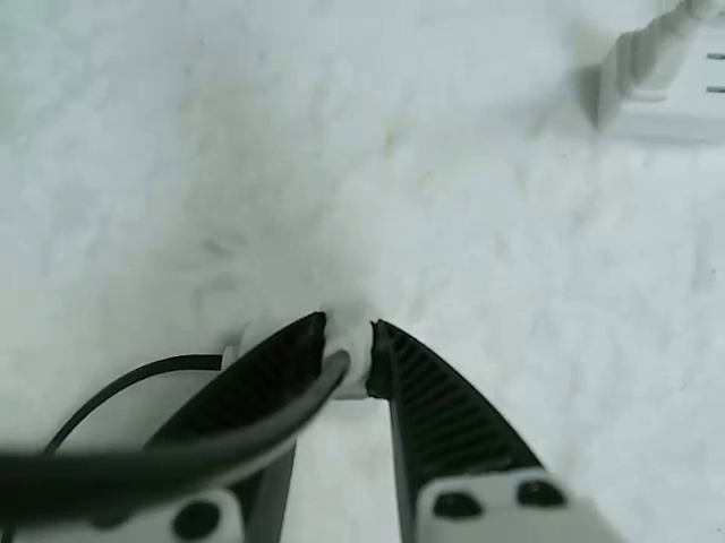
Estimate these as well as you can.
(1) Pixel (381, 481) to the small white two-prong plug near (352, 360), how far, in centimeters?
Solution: 6.6 centimeters
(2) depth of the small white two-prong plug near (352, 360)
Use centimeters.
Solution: 12.4 centimeters
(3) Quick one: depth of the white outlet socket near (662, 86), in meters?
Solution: 0.162 meters
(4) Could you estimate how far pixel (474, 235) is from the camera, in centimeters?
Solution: 18.4 centimeters
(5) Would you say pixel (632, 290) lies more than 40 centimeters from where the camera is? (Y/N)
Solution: N
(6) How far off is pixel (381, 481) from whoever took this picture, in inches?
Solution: 6.6 inches
